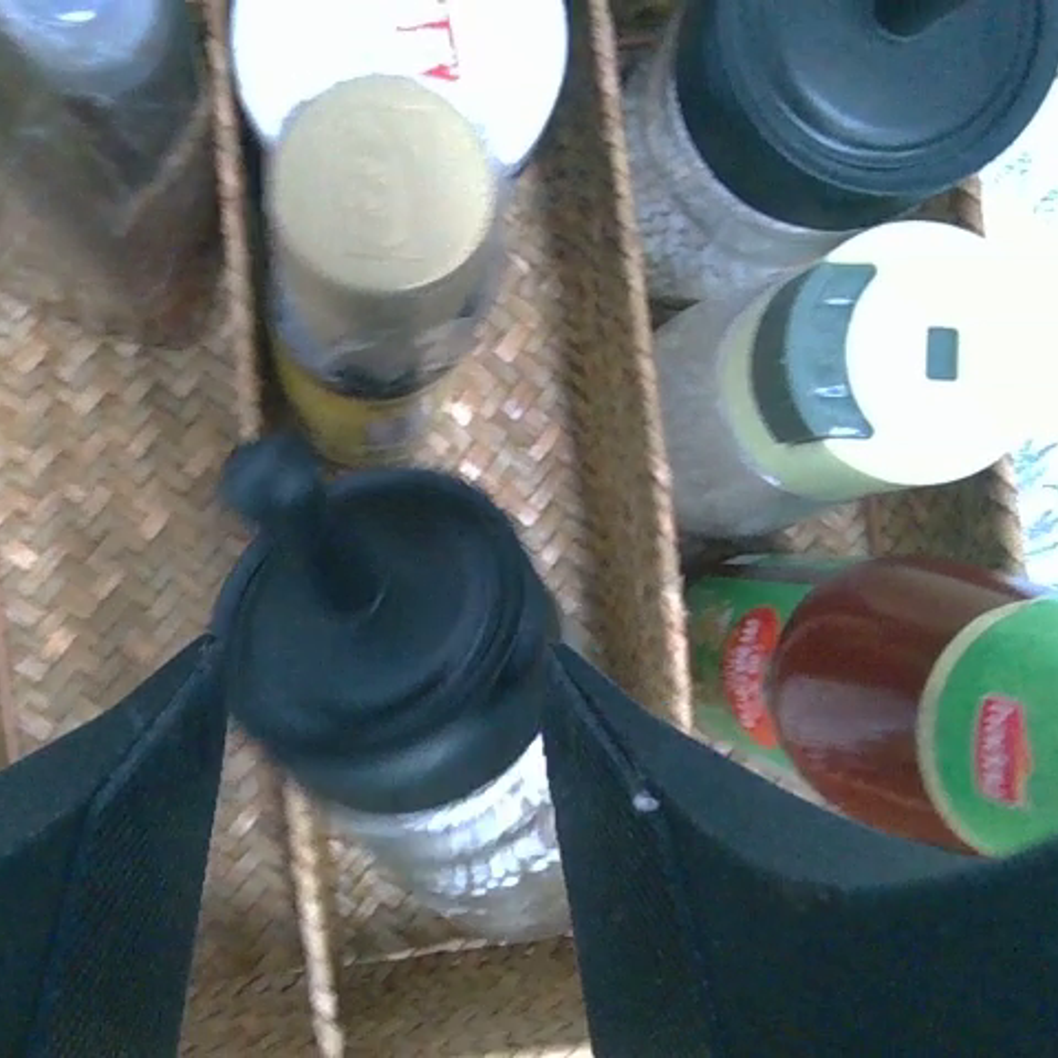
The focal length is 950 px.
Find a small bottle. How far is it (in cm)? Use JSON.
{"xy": [854, 386], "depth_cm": 16.3}
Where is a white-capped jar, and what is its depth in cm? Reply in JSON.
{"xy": [477, 49], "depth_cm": 16.9}
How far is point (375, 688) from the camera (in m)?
0.131
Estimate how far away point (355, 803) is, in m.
0.135
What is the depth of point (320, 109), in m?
0.113
